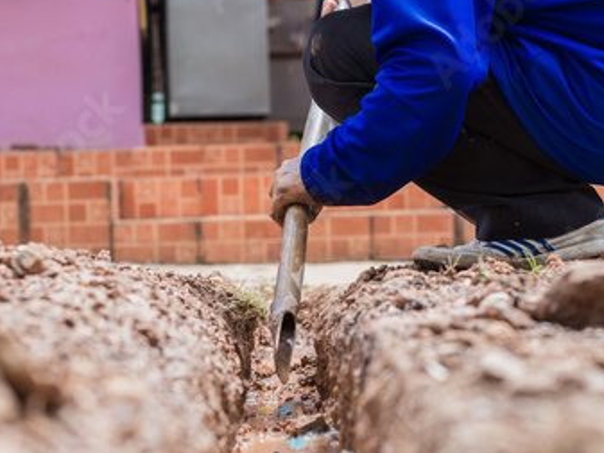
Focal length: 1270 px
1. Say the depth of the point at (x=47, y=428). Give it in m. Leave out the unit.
1.15
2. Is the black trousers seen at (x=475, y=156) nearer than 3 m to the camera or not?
yes
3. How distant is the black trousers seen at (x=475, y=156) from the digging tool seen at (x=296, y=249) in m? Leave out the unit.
0.32
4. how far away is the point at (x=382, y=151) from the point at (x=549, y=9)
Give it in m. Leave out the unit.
0.34
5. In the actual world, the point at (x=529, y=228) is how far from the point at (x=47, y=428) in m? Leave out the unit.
0.99
